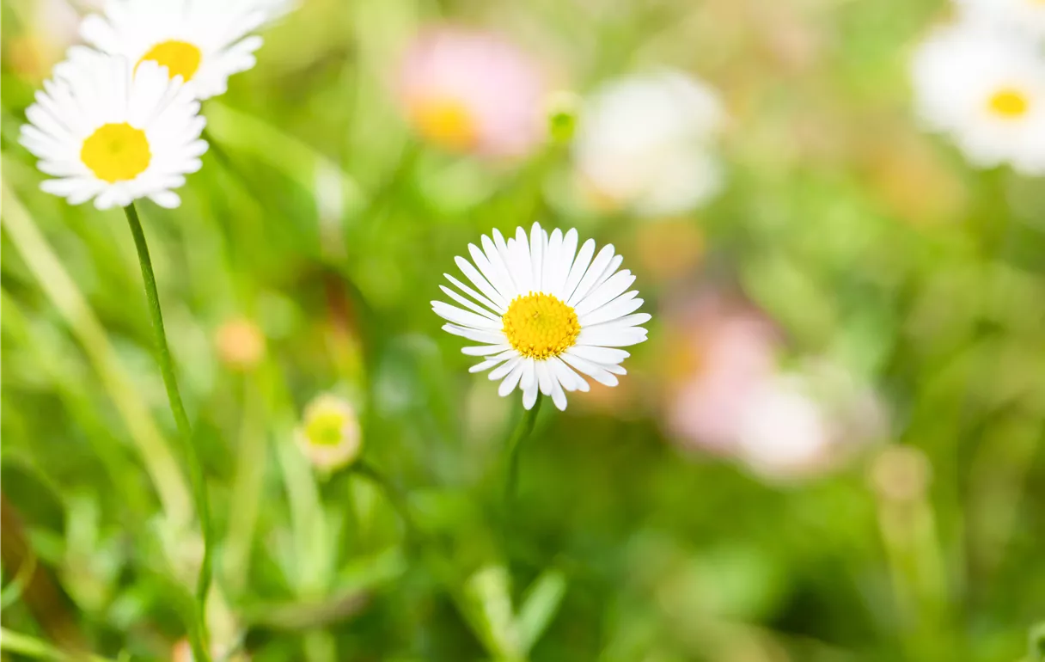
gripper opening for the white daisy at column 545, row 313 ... 0.8 inches
